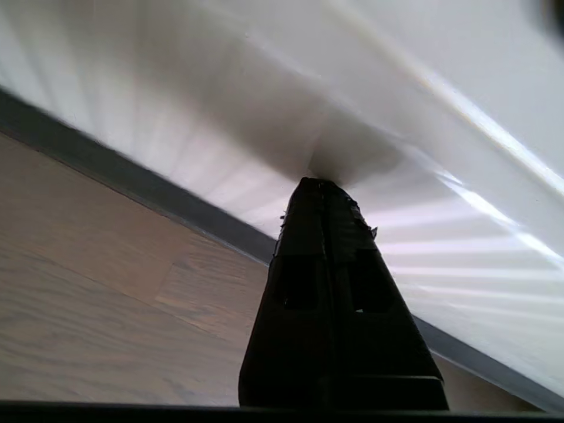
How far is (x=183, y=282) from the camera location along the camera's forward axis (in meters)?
0.47

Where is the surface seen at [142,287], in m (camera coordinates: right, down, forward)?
(-0.166, 0.091, 0.449)

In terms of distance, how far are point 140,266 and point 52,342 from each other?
12.0cm

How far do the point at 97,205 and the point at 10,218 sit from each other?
3.45 inches

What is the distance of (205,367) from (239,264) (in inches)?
5.29

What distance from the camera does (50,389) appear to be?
1.317ft

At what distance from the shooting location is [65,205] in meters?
0.43

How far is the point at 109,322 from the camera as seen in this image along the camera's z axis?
43.1 cm

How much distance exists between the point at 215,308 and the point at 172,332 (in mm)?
58

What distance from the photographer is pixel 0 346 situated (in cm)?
39.0

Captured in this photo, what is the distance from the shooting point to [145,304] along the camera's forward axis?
0.45 m

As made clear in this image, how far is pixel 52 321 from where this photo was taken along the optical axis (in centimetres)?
41.0

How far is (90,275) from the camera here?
430 millimetres

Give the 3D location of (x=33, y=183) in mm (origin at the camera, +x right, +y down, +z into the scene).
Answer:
(-278, -31, 419)

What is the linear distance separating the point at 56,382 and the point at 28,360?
1.46 inches

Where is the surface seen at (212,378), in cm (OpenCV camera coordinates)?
(-8.6, 20.8, 46.7)

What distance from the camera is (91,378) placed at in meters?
0.42

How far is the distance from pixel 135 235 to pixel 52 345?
14.6 centimetres
